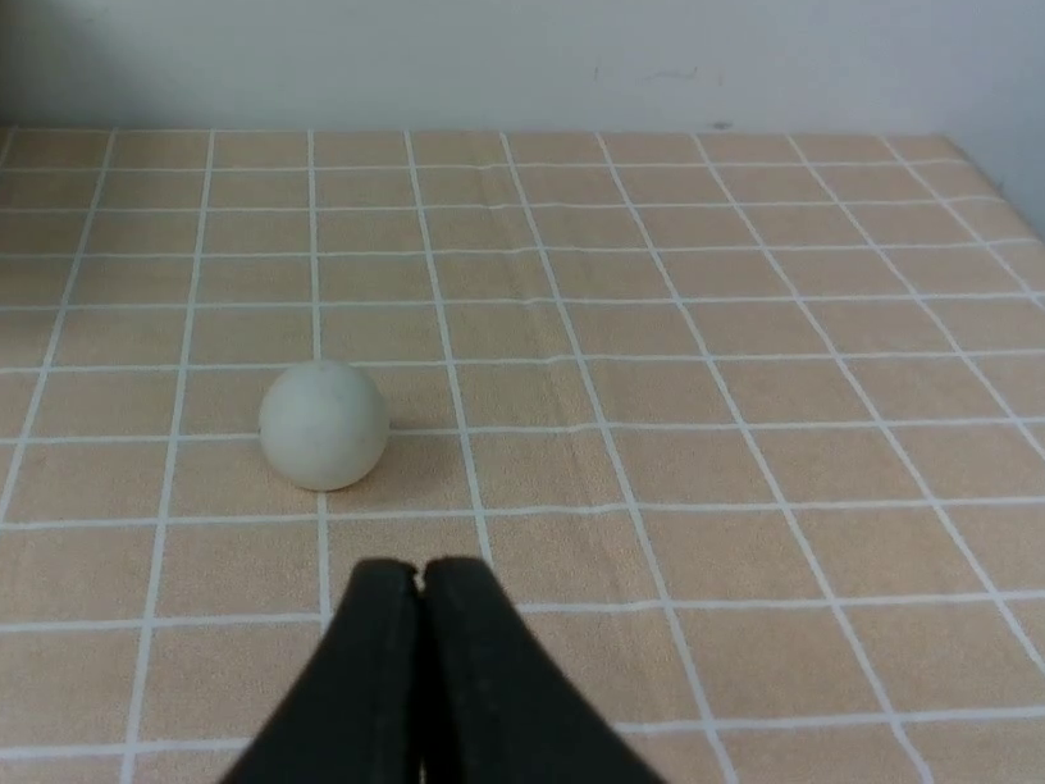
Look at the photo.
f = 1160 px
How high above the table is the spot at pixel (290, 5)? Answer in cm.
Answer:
It's 6.4 centimetres up.
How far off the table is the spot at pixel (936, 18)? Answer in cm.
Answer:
Its height is 5.9 centimetres.
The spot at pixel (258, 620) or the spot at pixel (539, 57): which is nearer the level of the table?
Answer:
The spot at pixel (258, 620) is lower.
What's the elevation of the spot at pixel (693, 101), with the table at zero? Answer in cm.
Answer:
Its height is 1.6 centimetres.
